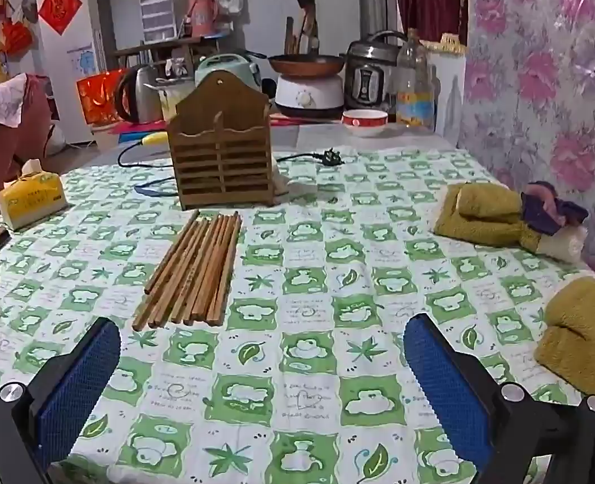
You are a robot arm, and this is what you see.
(1) In the actual world, point x=204, y=316 is how far from point x=359, y=32 in centimetres?
Solution: 240.3 cm
(2) how much farther is point x=228, y=320 compared to point x=106, y=437
Answer in centimetres.
Solution: 11.9 cm
(3) distance from camera to point x=359, y=32 in centimetres?
Solution: 207.9 cm
(4) How far do you reckon point x=130, y=79 is from point x=245, y=52 in centimetres?
Solution: 43.8 cm
